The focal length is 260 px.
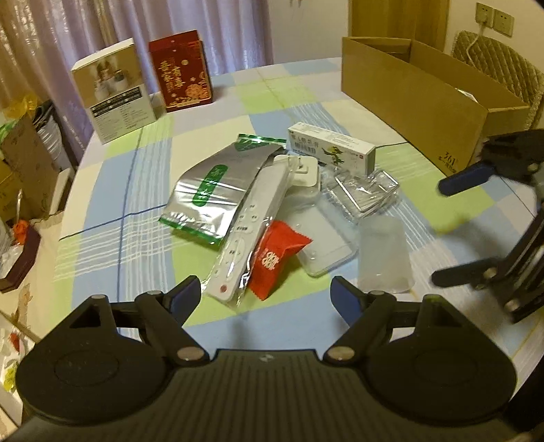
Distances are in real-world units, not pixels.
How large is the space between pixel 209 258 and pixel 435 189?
1.002 ft

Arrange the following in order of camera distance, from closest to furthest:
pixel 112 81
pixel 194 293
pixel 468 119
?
pixel 194 293, pixel 468 119, pixel 112 81

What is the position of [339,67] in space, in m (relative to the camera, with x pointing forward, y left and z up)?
(0.604, -0.190, 0.425)

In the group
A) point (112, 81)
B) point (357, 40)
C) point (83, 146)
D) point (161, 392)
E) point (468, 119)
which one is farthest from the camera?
point (83, 146)

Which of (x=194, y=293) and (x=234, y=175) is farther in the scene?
(x=234, y=175)

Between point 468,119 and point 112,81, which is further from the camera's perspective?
point 112,81

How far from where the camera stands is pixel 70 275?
251 mm

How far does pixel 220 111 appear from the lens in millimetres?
467

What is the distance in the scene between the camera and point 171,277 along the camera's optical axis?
249 millimetres

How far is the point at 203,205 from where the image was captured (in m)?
0.264

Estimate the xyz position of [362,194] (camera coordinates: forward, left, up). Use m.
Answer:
(0.278, -0.102, 0.030)

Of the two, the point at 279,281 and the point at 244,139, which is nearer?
the point at 279,281

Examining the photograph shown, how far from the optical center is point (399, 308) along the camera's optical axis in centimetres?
8.9

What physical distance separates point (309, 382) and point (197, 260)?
0.748ft

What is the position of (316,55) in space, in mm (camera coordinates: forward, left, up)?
(865, -182, 659)

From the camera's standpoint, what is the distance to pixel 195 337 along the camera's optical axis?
208 mm

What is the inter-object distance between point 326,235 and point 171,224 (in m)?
0.166

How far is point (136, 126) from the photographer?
0.454 meters

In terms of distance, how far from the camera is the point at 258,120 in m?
0.431

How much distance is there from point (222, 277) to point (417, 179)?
28.6cm

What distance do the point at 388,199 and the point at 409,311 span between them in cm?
22.1

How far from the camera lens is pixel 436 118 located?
0.291m

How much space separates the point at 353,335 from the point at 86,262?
327 millimetres
